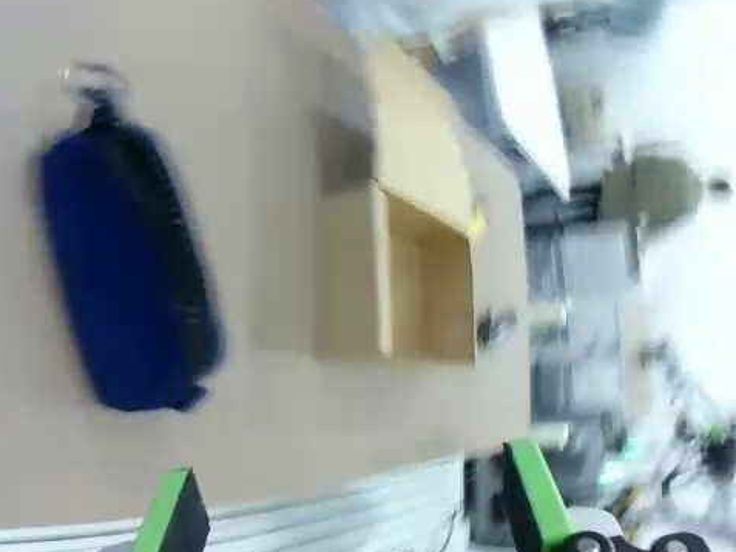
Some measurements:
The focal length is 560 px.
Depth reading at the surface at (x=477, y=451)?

From where the picture was taken, the surface at (x=477, y=451) is about 0.94 meters away.

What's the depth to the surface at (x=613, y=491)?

The z-distance from the camera to the surface at (x=613, y=491) is 2.35 meters.

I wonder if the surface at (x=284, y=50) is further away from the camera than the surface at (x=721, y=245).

No.

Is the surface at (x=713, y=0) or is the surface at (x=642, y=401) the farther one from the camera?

Out of the surface at (x=713, y=0) and the surface at (x=642, y=401), the one further from the camera is the surface at (x=713, y=0).

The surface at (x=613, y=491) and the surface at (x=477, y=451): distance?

The straight-line distance between the surface at (x=613, y=491) and the surface at (x=477, y=451) is 1.86 meters.

